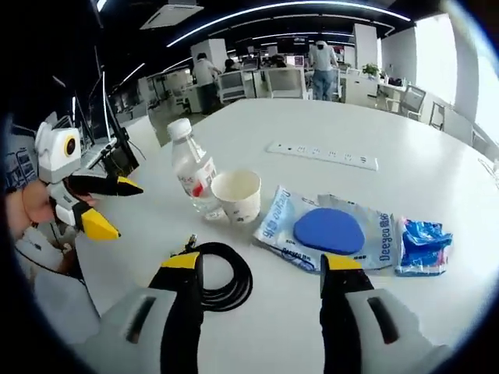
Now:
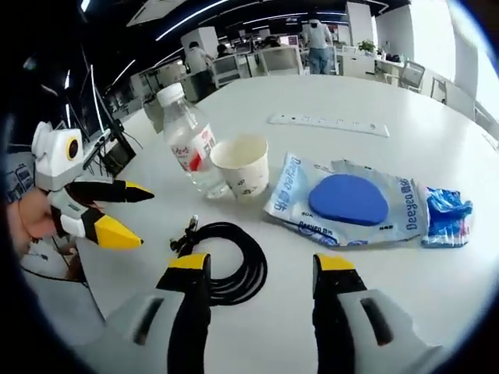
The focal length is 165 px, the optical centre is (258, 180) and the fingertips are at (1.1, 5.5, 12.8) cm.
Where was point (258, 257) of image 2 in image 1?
[246, 274]
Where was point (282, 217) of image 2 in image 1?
[269, 243]
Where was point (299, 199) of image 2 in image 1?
[285, 228]
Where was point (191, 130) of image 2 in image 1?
[196, 163]
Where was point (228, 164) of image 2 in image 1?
[227, 196]
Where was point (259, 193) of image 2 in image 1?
[250, 221]
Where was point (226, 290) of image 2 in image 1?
[216, 299]
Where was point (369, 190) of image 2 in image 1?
[349, 223]
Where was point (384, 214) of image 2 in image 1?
[360, 245]
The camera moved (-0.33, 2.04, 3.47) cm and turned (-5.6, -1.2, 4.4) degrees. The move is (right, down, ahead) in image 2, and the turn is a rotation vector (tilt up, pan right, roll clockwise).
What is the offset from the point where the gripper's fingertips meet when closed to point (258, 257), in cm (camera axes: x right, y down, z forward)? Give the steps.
Match in image 1: (246, 274)
Lens distortion: too large to triangulate
Estimated depth ~ 17.0 cm
Right of the camera ~ 0.1 cm
Down from the camera ~ 8.6 cm
Offset = (right, down, depth) - fingertips = (0.1, 8.6, 17.0) - (1.1, 5.5, 12.8) = (-1.0, 3.1, 4.2) cm
Is that point where the fingertips would close? no
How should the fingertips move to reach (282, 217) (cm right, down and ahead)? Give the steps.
Match in image 1: (269, 243)
Lens distortion: small
Without the rotation = (269, 243) rotated by (5.6, 1.2, -4.4) degrees = (276, 224)
Parallax in y = 224 - 217 = 7 px, too small to triangulate
Estimated depth ~ 19.1 cm
Right of the camera ~ 2.9 cm
Down from the camera ~ 4.4 cm
Offset = (right, down, depth) - fingertips = (2.9, 4.4, 19.1) - (1.1, 5.5, 12.8) = (1.8, -1.1, 6.3) cm
Is that point where the fingertips would close? no
